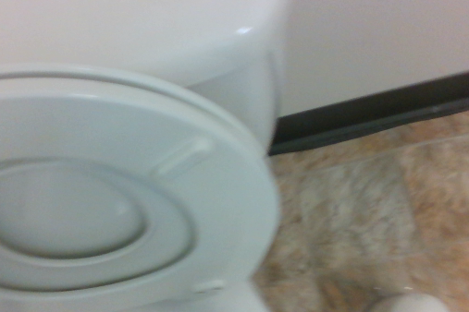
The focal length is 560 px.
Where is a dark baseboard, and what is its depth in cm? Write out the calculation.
Position in the image: (363, 116)
Opposite edges: (392, 90), (400, 124)
Span in the image = √((400 − 392)² + (124 − 90)²) = 35 px
Real span ≈ 6.7 cm
Depth = focal length × real span ÷ span in the image = 560 × 6.7 ÷ 35 = 107.2 cm
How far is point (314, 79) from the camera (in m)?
0.96
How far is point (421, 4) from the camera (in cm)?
82.6
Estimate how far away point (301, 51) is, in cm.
86.0
